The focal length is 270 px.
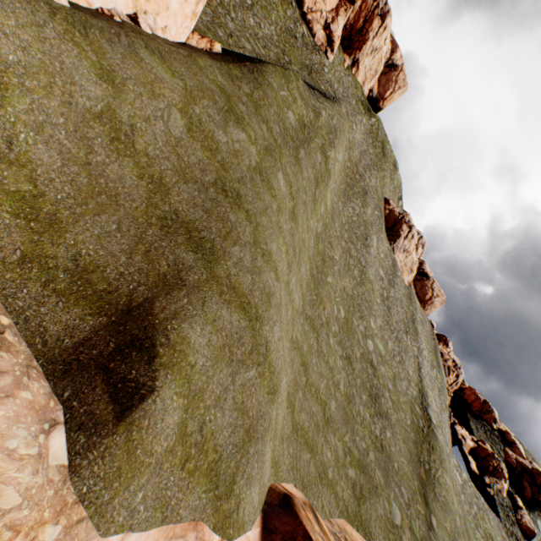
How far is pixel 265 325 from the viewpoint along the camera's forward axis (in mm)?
10812

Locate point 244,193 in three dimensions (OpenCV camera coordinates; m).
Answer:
(-1.21, -3.63, 12.69)

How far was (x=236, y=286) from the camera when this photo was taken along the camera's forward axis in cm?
1021

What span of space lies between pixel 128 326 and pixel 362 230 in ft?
113

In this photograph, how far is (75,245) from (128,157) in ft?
11.6

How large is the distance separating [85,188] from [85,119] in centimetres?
211

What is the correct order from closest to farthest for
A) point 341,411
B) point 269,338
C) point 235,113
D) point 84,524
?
point 84,524 → point 269,338 → point 235,113 → point 341,411

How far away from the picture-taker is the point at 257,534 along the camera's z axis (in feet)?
31.6

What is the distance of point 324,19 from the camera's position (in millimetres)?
45312

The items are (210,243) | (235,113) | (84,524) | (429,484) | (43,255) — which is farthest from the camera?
(429,484)

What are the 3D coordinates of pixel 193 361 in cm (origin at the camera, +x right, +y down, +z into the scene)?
(-221, 260, 773)

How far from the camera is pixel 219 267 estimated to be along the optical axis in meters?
9.94

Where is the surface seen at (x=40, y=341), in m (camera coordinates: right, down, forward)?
(-5.18, 1.59, 6.11)

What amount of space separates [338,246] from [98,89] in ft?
81.2

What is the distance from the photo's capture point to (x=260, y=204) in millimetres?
13438

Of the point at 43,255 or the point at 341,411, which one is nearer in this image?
the point at 43,255

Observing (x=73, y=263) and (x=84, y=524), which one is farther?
(x=73, y=263)

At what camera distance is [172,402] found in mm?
7133

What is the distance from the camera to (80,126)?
7879mm

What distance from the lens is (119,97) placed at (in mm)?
8844

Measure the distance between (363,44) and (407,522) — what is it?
228 ft

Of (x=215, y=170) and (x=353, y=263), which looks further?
(x=353, y=263)

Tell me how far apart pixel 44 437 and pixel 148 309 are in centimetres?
335
